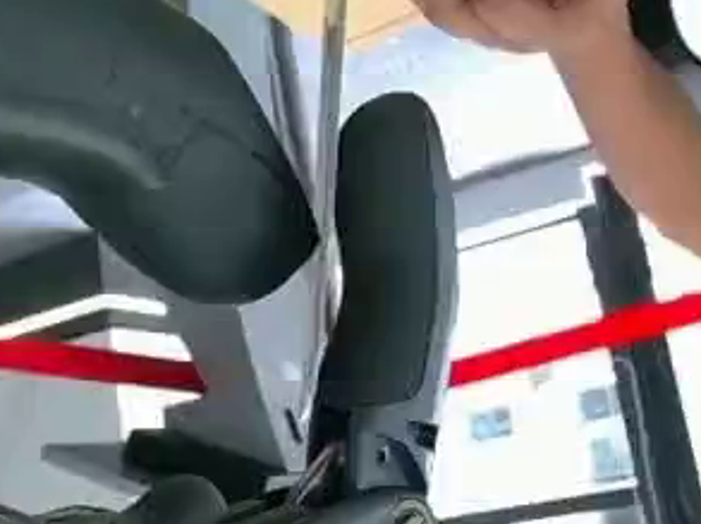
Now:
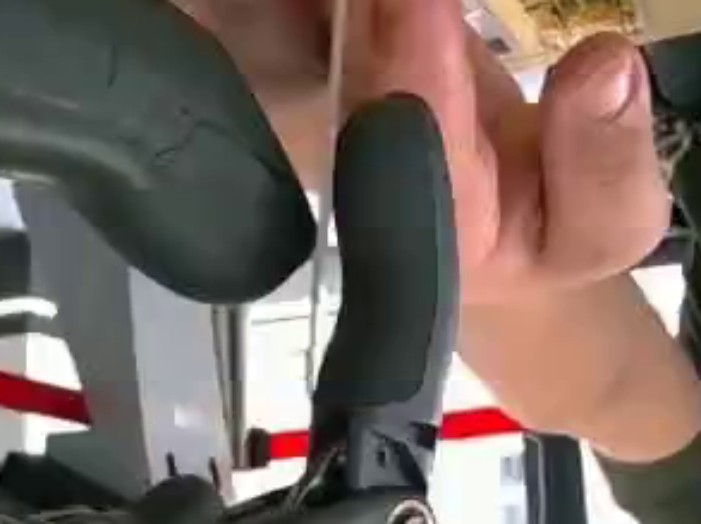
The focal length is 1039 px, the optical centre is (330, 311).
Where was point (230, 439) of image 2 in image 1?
hidden
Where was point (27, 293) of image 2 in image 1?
[105, 290]
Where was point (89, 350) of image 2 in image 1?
[187, 318]
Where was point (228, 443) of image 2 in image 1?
hidden
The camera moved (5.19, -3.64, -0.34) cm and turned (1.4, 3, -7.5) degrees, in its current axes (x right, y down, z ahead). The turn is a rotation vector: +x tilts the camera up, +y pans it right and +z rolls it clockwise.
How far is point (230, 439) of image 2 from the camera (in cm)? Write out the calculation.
In image 1: hidden, so can't triangulate
Depth ≈ 146.0 cm
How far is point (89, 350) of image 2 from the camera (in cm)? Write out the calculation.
In image 1: (187, 318)
Lens distortion: small
With the camera's turn undone = (187, 318) rotated by (-1.4, -3, 7.5) degrees = (130, 321)
Shift in x = 130 - 89 = 41 px
Pixels from centre = 130 - 330 = -200 px
Depth = (focal length * move right - pixels from centre * move ahead) / shift = (1039 * 5.19 - (-200) * (-0.34)) / 41 = (5392.41 - 68) / 41 = 5324.41 / 41 = 129.9 cm
